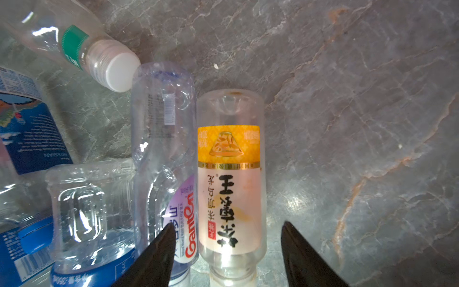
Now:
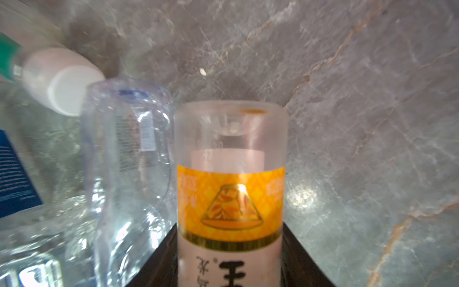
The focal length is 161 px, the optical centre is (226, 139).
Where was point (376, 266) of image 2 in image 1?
[342, 216]
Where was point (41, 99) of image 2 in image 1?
[99, 76]
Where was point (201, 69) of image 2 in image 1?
[214, 64]
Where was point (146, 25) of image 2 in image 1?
[173, 29]
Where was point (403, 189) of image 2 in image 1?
[359, 157]
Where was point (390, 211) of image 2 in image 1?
[351, 174]
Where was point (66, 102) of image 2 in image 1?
[114, 79]
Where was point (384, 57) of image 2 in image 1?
[346, 63]
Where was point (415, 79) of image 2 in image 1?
[366, 79]
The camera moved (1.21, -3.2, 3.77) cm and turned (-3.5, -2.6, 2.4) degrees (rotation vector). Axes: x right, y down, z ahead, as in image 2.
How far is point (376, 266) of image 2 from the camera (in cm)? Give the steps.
In image 1: (342, 216)
Lens distortion: small, but non-square pixels can throw off triangulation
Depth: about 11.9 cm
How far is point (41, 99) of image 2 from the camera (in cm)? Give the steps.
In image 1: (99, 76)
Lens distortion: small
Without the rotation = (99, 76) rotated by (3.5, 2.6, -2.4) degrees = (105, 72)
Shift in x = 105 - 41 = 64 px
Pixels from centre = 105 - 226 = -121 px
Depth = (focal length * move right - pixels from centre * move ahead) / shift = (161 * 1.21 - (-121) * 3.77) / 64 = (194.81 - (-456.17)) / 64 = 650.98 / 64 = 10.2 cm
